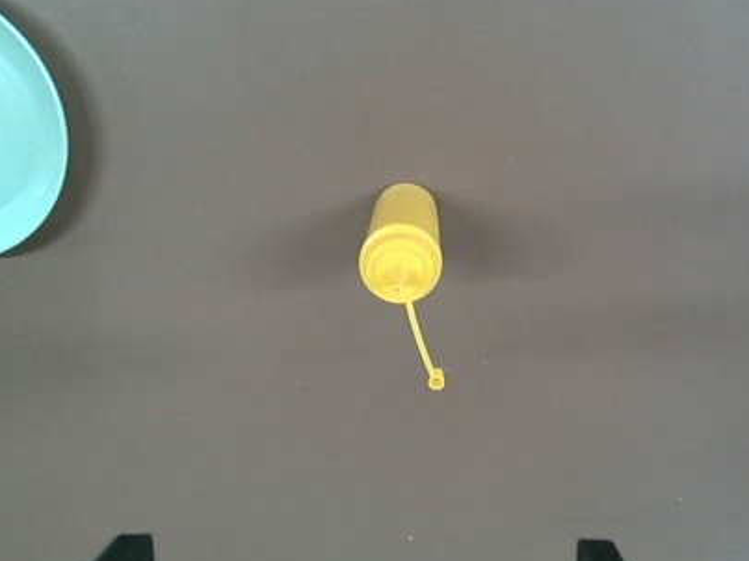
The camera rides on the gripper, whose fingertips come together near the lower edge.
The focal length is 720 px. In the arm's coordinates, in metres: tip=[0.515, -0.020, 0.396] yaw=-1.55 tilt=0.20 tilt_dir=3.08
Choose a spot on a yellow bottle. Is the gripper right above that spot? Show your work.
Yellow bottle: at (400, 251)
Spot straight below the gripper: (401, 259)
Error right in the picture: about -0.001 m
Error up in the picture: about 0.004 m
Picture right, in the arm's axes = (cos(yaw), sin(yaw)) = (cos(-1.55), sin(-1.55)) = (0.021, -1.000)
Picture up, in the arm's axes = (-sin(yaw), cos(yaw)) = (1.000, 0.021)
Move = error right * picture right + error up * picture up = -0.001 * (0.021, -1.000) + 0.004 * (1.000, 0.021) = (0.004, 0.001) m
New position = tip + move = (0.515, -0.020) + (0.004, 0.001) = (0.519, -0.019) m
Length of the move = sqrt(0.004^2 + 0.001^2) = 0.004 m
Lined up (within 0.02 m)? 0.004 < 0.02, so yes
